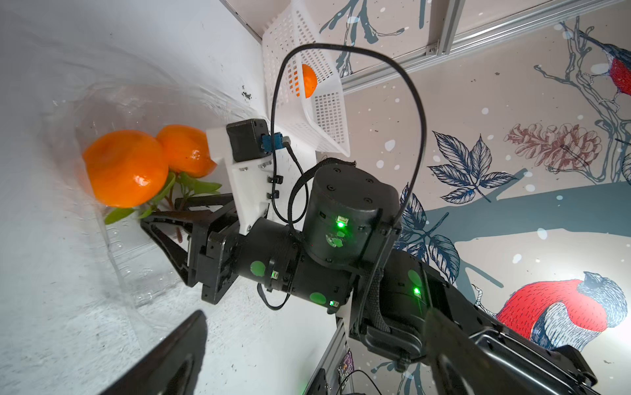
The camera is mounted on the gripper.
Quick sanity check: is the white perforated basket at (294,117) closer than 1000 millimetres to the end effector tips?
yes
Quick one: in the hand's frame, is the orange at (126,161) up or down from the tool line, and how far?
3.4 centimetres up
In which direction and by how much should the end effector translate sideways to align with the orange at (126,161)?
14.0 centimetres to the left
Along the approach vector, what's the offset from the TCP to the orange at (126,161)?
9.4 centimetres
